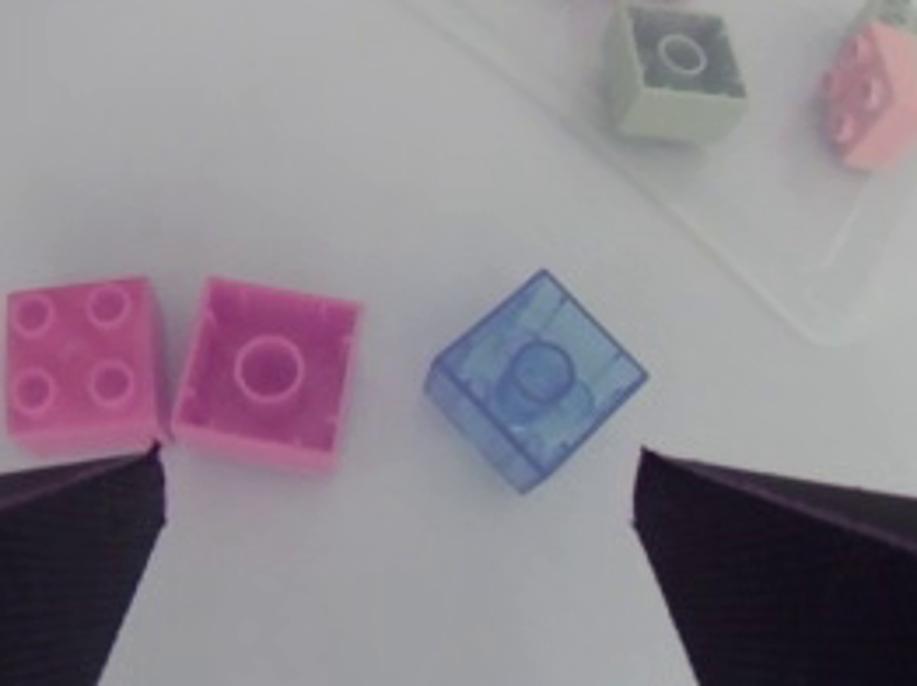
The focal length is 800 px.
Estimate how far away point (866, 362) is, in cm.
18.5
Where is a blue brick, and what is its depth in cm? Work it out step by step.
Position in the image: (530, 379)
Edge pixels: (481, 327), (587, 438)
Apparent size = sqrt((587 - 481)^2 + (438 - 327)^2) = 153 px
Actual size ≈ 3.0 cm
Distance = focal length * actual size / apparent size = 800 * 3.0 / 153 = 15.7 cm
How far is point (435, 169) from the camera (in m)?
0.20
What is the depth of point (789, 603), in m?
0.07
